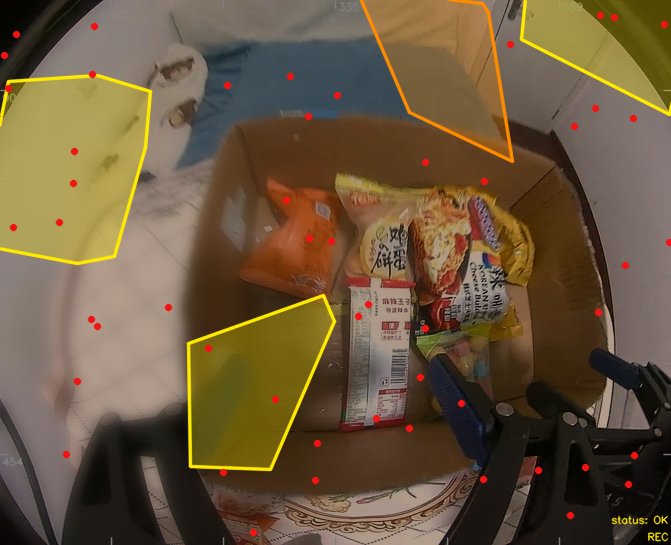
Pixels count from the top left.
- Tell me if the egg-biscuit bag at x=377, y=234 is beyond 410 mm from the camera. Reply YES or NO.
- NO
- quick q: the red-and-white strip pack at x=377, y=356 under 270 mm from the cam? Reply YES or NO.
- YES
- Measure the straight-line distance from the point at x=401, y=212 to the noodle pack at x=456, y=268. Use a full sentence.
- Measured point to point, the point at x=401, y=212 and the noodle pack at x=456, y=268 are 69 mm apart.
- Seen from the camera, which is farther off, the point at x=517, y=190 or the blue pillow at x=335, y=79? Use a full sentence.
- Of the point at x=517, y=190 and the blue pillow at x=335, y=79, the one farther from the camera is the blue pillow at x=335, y=79.
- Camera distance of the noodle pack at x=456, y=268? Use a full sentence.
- From the look of it, the noodle pack at x=456, y=268 is 212 mm from the camera.
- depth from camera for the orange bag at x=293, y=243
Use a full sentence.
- The distance between the lens and the orange bag at x=293, y=243 is 205 mm.
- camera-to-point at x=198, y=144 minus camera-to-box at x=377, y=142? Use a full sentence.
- The front-to-back separation from the box at x=377, y=142 back to the point at x=198, y=144 is 467 mm.
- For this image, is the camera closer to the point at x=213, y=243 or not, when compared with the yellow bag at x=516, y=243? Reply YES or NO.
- YES
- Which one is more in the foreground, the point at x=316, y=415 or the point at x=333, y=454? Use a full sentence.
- Of the point at x=316, y=415 and the point at x=333, y=454, nearest the camera position is the point at x=333, y=454.
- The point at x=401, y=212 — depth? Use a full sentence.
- The point at x=401, y=212 lies at roughly 214 mm from the camera.
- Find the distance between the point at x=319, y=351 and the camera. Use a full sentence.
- In camera coordinates, the point at x=319, y=351 has a depth of 218 mm.
